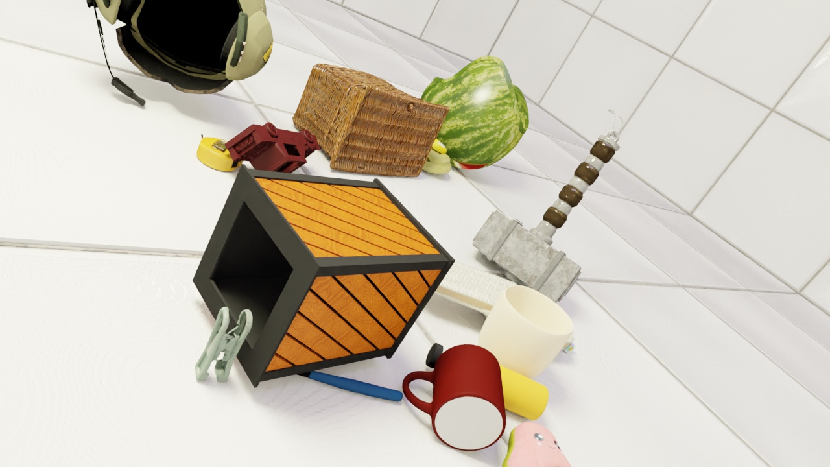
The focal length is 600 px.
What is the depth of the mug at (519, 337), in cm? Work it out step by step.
Opposite edges: (549, 298), (502, 366)
Actual size across the line of sight ~ 10.5 cm
Size in pixels = sqrt((549 - 502)**2 + (366 - 298)**2) = 83 px
Depth = focal length * actual size / size in pixels = 600 * 10.5 / 83 = 75.9 cm
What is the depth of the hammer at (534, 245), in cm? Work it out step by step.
Opposite edges: (626, 117), (516, 283)
Actual size across the line of sight ~ 33.3 cm
Size in pixels = sqrt((626 - 516)**2 + (283 - 117)**2) = 199 px
Depth = focal length * actual size / size in pixels = 600 * 33.3 / 199 = 100.4 cm
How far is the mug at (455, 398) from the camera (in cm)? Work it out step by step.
Opposite edges: (465, 344), (465, 451)
Actual size across the line of sight ~ 11.1 cm
Size in pixels = 451 - 344 = 107 px
Depth = focal length * actual size / size in pixels = 600 * 11.1 / 107 = 62.2 cm
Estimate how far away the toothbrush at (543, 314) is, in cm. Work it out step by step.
Opposite edges: (509, 287), (573, 349)
Actual size across the line of sight ~ 14.0 cm
Size in pixels = sqrt((573 - 509)**2 + (349 - 287)**2) = 89 px
Depth = focal length * actual size / size in pixels = 600 * 14.0 / 89 = 94.4 cm
